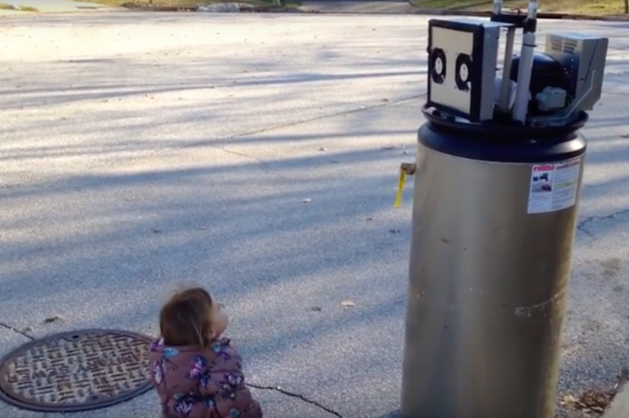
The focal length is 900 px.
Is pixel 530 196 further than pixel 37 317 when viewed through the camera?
No

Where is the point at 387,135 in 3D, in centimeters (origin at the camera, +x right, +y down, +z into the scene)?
(70, -71, 860)

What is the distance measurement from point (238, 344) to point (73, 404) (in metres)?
0.88

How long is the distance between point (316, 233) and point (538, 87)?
2927 millimetres

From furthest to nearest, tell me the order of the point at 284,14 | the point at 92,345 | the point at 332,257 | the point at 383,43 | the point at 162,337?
the point at 284,14 > the point at 383,43 > the point at 332,257 > the point at 92,345 > the point at 162,337

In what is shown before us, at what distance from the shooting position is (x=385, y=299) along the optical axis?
4922 mm

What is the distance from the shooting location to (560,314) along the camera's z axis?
329 centimetres

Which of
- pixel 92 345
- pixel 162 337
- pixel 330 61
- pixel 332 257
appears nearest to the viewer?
pixel 162 337

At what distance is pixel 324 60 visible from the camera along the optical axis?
1335 cm

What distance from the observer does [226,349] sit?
2975 millimetres

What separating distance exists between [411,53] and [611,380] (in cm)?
1065

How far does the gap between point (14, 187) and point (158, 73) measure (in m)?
5.52

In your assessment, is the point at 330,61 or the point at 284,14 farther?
the point at 284,14

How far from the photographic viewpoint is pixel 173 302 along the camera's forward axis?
9.48ft

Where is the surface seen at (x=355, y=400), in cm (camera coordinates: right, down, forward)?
(17, 82, 386)

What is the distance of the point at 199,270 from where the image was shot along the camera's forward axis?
5227 mm

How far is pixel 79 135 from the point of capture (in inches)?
329

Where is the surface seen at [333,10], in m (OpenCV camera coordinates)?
(0.71, -7.48, 33.91)

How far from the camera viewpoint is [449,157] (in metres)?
3.06

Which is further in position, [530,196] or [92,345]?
[92,345]

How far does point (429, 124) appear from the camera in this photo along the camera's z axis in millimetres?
3209

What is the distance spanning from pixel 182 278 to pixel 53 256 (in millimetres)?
856

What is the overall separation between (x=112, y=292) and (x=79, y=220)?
1.28 m
